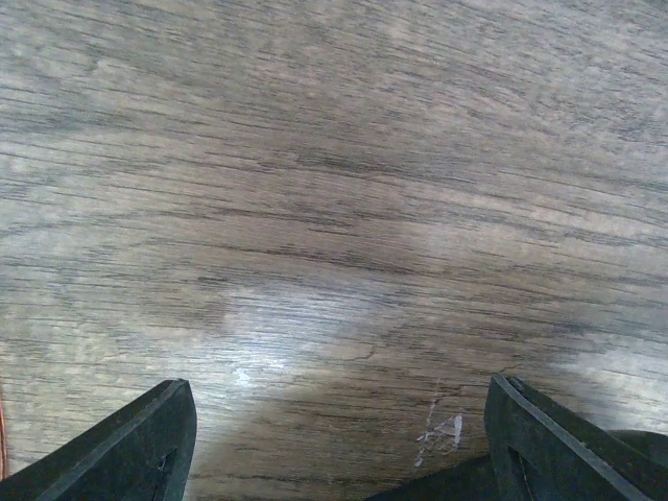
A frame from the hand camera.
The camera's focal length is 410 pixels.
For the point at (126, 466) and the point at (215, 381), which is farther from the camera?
point at (215, 381)
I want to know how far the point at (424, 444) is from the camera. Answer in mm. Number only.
137
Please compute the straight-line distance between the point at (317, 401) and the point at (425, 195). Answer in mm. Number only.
72
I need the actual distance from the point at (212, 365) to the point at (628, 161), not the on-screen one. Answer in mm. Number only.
142
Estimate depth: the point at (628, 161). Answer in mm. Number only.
124
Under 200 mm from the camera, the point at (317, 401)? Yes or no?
Yes
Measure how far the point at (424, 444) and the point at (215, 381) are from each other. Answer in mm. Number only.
72
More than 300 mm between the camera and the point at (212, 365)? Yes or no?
No
